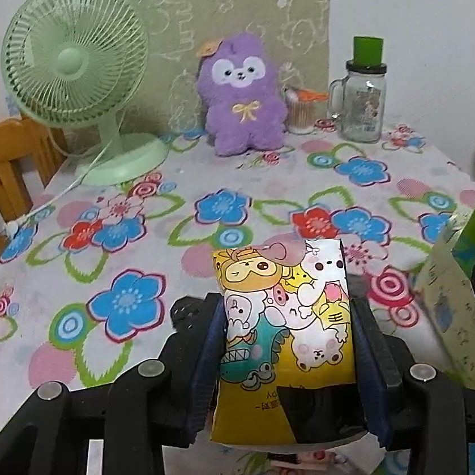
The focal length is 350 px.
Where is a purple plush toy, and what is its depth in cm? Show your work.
Location: (243, 96)
Opposite edges: (203, 102), (277, 88)
Apparent span = √((277 − 203)² + (102 − 88)²) = 75 px
Real span ≈ 12.6 cm
Distance = focal length × real span / apparent span = 350 × 12.6 / 75 = 58.8 cm
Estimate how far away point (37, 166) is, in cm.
58.3
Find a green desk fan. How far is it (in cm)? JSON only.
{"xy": [75, 84], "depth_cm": 36.9}
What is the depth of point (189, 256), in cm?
36.7
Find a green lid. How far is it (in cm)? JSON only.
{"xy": [368, 51], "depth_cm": 51.7}
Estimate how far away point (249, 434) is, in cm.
8.5
